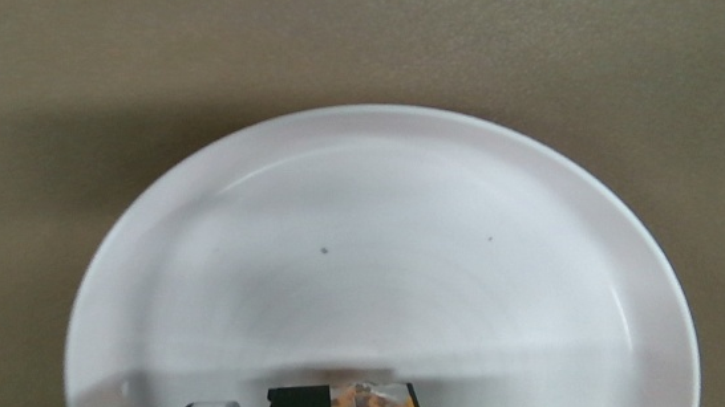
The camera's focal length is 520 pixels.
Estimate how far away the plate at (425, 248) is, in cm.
14.4
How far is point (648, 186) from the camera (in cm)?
14.6
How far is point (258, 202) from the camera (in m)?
0.151
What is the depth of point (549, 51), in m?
0.136
